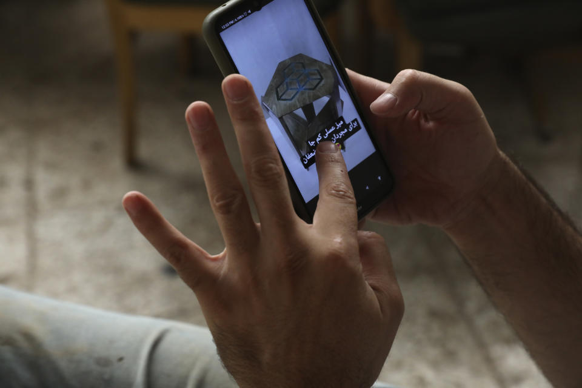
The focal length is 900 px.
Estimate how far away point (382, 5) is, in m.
2.19
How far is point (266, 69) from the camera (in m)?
1.17
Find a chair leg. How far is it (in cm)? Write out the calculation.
Location: (127, 96)
Opposite edges: (125, 31), (130, 165)
Apparent span = sqrt((130 - 125)^2 + (165 - 31)^2) = 134 px
Real span ≈ 34.0 cm
Depth = focal length * real span / apparent span = 900 * 34.0 / 134 = 228.4 cm
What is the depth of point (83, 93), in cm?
273.3
